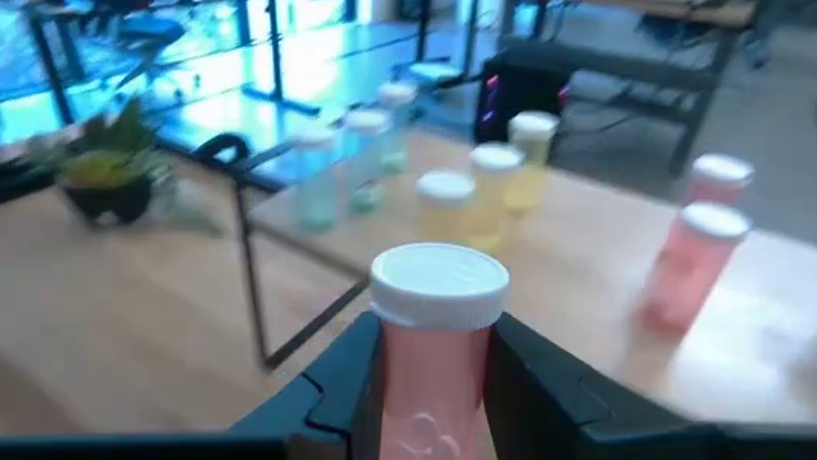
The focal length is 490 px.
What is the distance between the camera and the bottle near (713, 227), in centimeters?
21.3 centimeters

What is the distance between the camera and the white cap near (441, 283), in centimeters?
9.4 centimeters

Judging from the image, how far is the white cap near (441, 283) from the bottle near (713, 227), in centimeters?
17.9 centimeters

